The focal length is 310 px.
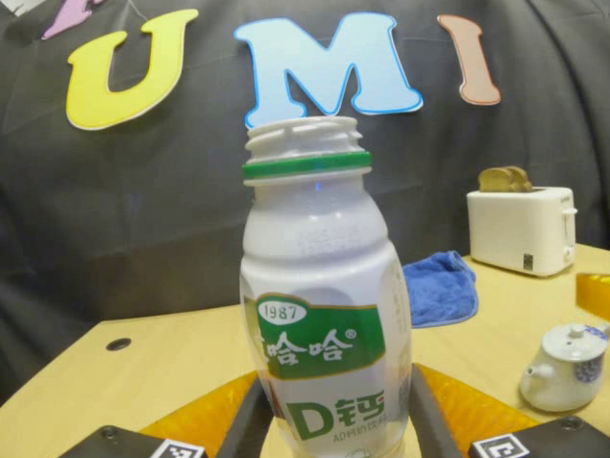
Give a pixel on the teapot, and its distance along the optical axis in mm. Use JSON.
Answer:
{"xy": [566, 358], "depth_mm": 164}

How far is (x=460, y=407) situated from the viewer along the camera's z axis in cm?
8.5

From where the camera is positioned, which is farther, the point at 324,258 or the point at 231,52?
the point at 231,52

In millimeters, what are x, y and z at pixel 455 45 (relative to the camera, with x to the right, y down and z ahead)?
(402, -588, 633)

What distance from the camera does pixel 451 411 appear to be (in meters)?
0.08

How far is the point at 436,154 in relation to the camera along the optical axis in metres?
0.67

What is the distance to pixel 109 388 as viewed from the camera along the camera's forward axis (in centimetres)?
35.4

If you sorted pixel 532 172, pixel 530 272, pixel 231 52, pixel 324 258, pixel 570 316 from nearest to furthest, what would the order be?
pixel 324 258, pixel 570 316, pixel 530 272, pixel 231 52, pixel 532 172

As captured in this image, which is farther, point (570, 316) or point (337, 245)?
point (570, 316)

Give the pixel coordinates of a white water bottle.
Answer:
(321, 318)

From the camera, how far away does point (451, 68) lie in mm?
642

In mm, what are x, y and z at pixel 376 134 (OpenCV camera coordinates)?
(157, -245, 651)

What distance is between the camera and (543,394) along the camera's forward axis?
17.3cm

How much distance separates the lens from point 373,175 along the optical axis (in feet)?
2.17

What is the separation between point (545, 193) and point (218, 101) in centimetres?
70.6

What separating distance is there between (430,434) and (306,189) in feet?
0.34

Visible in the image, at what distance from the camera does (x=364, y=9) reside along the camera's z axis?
60.4 cm

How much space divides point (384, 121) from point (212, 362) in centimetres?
65.2

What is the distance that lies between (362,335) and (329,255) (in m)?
0.03
